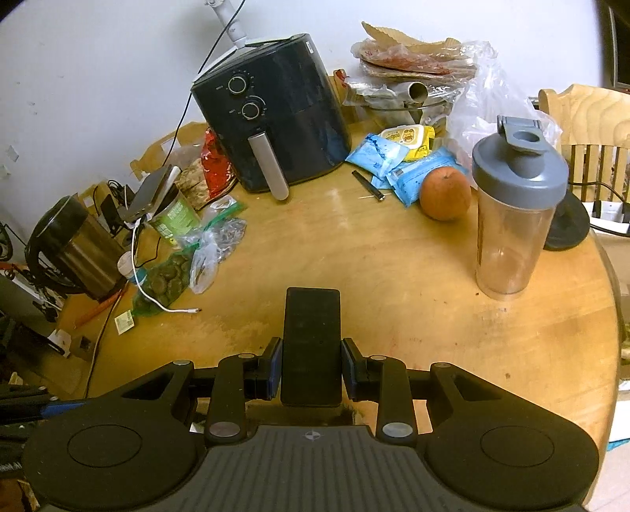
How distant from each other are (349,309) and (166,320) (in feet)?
1.07

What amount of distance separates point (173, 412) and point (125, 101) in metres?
1.11

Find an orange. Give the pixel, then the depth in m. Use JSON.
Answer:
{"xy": [445, 193], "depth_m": 0.362}

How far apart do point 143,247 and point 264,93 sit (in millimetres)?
508

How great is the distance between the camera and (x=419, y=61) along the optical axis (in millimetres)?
362

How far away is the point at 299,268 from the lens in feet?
1.46

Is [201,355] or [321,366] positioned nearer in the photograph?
[321,366]

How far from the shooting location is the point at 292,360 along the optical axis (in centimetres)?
13.2

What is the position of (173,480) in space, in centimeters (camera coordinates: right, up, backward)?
(-2.4, -3.6, -3.9)

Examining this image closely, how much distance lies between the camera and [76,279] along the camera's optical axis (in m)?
0.55

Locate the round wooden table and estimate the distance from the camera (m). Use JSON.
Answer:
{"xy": [394, 284], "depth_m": 0.367}

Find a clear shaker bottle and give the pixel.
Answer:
(512, 221)

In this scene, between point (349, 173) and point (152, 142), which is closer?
point (349, 173)

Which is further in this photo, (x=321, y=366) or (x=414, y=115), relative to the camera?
(x=414, y=115)

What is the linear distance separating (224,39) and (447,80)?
0.64 meters

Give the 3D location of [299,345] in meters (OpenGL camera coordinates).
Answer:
(-0.006, -0.033, -0.136)

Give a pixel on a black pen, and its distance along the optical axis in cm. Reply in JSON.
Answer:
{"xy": [368, 185], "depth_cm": 49.6}

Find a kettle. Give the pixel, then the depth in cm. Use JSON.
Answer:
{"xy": [71, 248], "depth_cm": 50.7}

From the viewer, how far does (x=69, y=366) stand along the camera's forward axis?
514 millimetres

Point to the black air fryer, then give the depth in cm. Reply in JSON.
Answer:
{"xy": [276, 114], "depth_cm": 46.5}

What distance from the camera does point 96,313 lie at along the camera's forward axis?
0.59 meters

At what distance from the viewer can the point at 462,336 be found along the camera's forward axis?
0.958ft

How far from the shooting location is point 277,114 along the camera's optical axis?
46.5 centimetres
